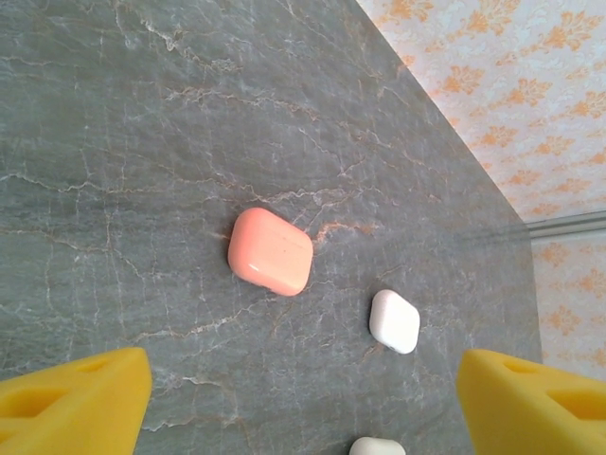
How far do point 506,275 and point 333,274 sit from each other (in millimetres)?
459

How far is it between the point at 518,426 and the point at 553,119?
622 millimetres

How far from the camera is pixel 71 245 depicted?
6.42 inches

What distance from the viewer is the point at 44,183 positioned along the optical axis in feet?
0.52

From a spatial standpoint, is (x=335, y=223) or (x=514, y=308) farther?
(x=514, y=308)

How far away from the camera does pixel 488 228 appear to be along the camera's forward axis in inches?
23.32

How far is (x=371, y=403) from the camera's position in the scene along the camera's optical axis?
29.7 centimetres

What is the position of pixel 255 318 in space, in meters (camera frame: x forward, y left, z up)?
(0.228, 0.026, -0.055)

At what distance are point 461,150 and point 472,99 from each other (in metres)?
0.07

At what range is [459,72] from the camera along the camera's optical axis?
1.627 feet

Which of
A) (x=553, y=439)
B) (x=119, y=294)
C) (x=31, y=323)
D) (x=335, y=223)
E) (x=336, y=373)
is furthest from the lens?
(x=335, y=223)

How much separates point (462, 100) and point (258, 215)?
1.477 ft

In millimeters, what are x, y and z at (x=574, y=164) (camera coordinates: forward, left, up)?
(632, -472, 109)

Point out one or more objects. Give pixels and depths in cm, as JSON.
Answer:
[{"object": "coral case", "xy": [269, 251], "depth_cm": 21.9}]

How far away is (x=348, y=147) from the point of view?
337 mm

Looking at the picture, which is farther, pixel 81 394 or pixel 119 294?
pixel 119 294

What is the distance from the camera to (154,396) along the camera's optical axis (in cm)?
17.8

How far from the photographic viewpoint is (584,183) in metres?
0.68
